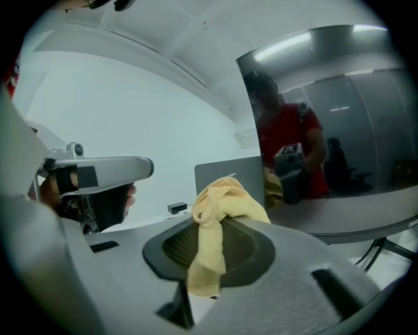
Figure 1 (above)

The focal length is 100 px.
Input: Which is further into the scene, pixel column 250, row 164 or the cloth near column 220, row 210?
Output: pixel column 250, row 164
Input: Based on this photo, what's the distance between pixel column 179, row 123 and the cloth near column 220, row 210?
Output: 155.9 cm
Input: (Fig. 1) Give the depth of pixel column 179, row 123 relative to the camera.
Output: 140.6 cm
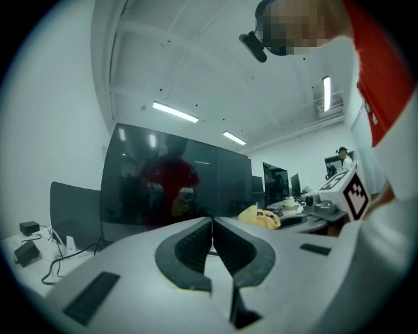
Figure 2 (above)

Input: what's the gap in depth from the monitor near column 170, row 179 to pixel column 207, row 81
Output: 163.7 cm
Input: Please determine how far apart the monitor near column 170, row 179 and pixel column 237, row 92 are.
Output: 290.3 cm
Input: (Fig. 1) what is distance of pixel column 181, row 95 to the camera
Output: 152.1 cm
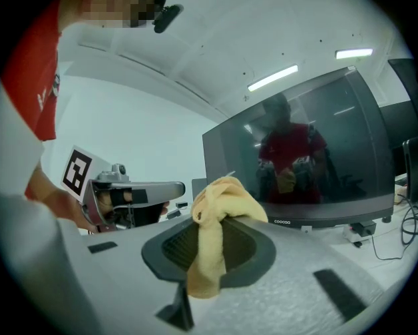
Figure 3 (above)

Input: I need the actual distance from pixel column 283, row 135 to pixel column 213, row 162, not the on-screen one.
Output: 29.3 cm
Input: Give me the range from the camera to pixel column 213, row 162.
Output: 45.0 cm
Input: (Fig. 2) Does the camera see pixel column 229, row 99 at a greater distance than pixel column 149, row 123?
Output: no
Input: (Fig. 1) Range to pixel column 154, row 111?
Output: 109.8 cm
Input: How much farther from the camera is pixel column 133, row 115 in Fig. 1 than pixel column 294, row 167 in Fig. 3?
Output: 66.6 cm
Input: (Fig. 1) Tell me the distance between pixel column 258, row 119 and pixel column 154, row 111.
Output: 139.4 cm
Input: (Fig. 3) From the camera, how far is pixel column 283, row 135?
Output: 24.0 cm
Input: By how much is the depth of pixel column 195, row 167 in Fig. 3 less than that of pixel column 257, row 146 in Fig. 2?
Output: 230.9 cm
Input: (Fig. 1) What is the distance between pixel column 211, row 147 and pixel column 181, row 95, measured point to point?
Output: 111.8 cm
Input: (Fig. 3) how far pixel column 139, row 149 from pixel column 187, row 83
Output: 232.9 cm
